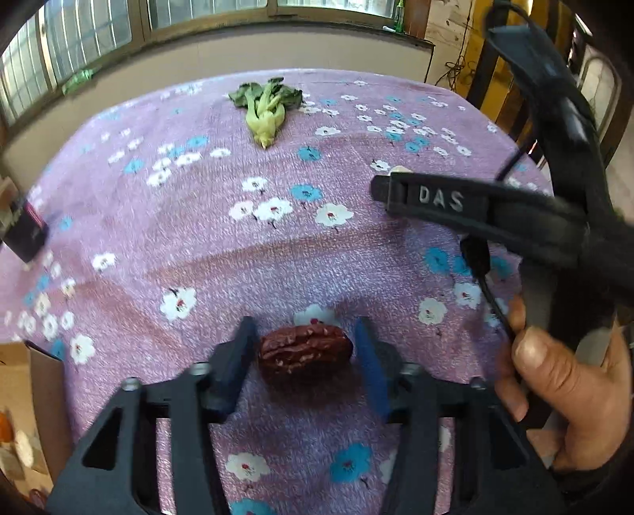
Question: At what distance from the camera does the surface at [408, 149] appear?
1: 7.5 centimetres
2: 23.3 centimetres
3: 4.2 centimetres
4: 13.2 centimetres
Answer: 2: 23.3 centimetres

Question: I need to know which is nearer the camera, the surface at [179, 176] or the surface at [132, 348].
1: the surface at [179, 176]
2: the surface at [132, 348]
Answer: 2: the surface at [132, 348]

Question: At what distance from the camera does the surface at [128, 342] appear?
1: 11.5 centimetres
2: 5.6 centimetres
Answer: 1: 11.5 centimetres

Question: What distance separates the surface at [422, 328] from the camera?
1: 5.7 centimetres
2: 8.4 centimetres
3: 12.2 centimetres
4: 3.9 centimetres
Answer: 3: 12.2 centimetres

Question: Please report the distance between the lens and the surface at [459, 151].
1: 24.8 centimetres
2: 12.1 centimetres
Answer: 1: 24.8 centimetres

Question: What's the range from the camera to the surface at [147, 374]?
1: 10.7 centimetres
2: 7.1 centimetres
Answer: 1: 10.7 centimetres

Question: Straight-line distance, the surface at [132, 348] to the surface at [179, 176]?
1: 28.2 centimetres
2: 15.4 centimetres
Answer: 2: 15.4 centimetres

